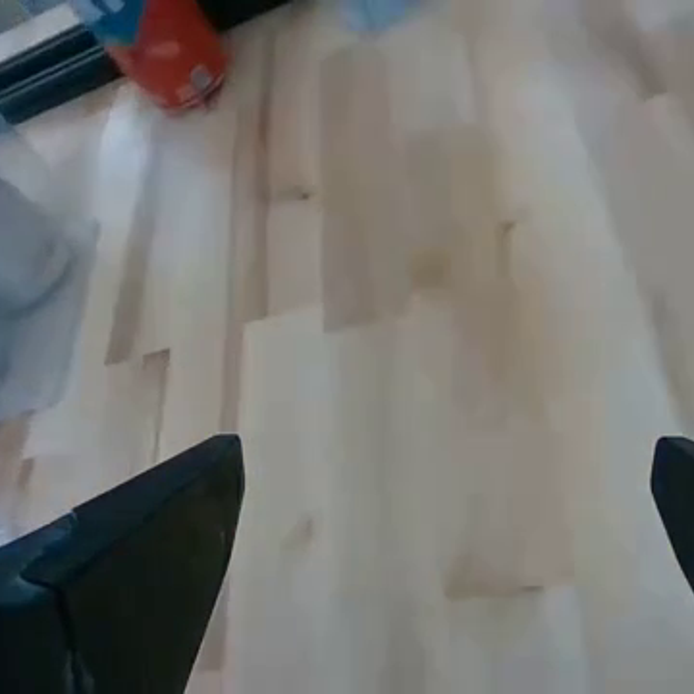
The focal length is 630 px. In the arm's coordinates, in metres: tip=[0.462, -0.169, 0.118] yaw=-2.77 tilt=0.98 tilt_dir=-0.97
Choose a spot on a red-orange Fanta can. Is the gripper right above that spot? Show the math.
Red-orange Fanta can: at (155, 35)
Going straight down, the gripper lands at: (545, 604)
Gap right in the picture ≈ -0.183 m
Gap up in the picture ≈ 0.332 m
Picture right, in the arm's axes = (cos(yaw), sin(yaw)) = (cos(-2.77), sin(-2.77)) = (-0.932, -0.363)
Picture up, in the arm's axes = (-sin(yaw), cos(yaw)) = (0.363, -0.932)
Move = gap right × picture right + gap up × picture up = -0.183 × (-0.932, -0.363) + 0.332 × (0.363, -0.932) = (0.291, -0.243) m
Goal = tip + move = (0.462, -0.169) + (0.291, -0.243) = (0.753, -0.412) m
Length of the move = √(0.291² + (-0.243)²) = 0.379 m
Lined up (within 0.02 m)? 0.379 ≥ 0.02, so no
